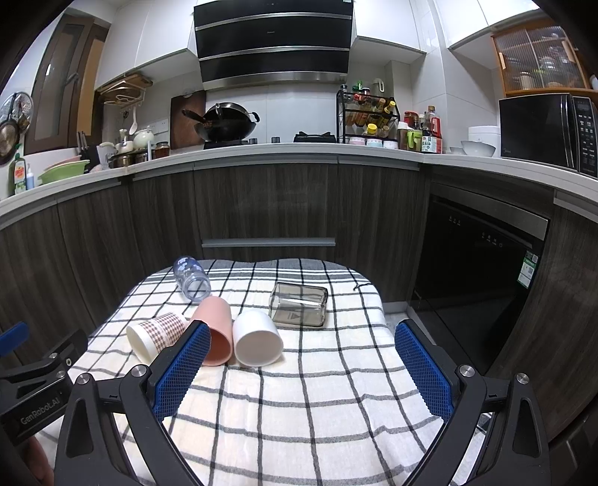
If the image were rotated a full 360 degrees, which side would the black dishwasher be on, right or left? right
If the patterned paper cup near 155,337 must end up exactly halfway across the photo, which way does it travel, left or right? right
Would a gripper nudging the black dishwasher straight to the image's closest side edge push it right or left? right
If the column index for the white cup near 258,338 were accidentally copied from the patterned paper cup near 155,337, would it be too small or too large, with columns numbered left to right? too small
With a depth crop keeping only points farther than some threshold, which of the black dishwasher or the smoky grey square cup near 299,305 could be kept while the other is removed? the black dishwasher
